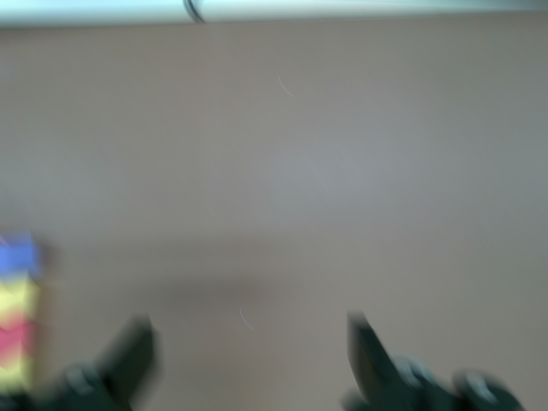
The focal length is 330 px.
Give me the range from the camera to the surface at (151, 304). Roughly 0.606 m
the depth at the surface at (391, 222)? Roughly 0.594 m
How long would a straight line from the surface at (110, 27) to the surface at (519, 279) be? Roughly 0.870 m
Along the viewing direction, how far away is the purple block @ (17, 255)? Roughly 0.565 m
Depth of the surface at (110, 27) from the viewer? Roughly 0.600 m
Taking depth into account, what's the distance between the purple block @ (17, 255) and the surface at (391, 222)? Roughly 0.656 m
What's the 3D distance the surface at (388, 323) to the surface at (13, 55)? Roughly 0.843 m
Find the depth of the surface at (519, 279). Roughly 0.590 m
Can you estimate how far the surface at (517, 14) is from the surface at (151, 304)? Roughly 0.836 m
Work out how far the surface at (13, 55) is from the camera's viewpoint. Roughly 0.605 m
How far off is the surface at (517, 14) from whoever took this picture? Roughly 0.582 m
